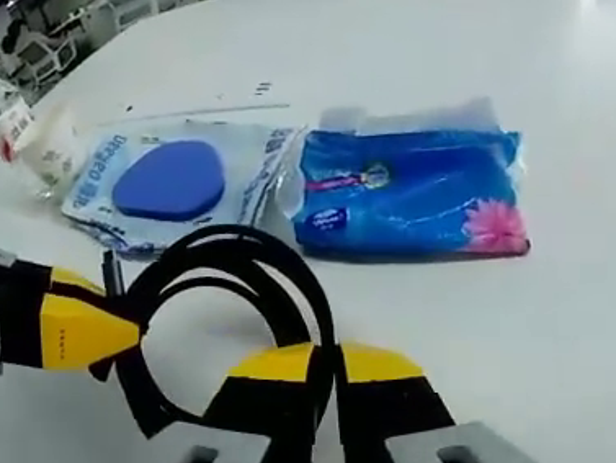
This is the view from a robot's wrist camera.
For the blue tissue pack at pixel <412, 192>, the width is 67 millimeters.
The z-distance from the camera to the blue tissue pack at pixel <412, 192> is 184 millimeters.
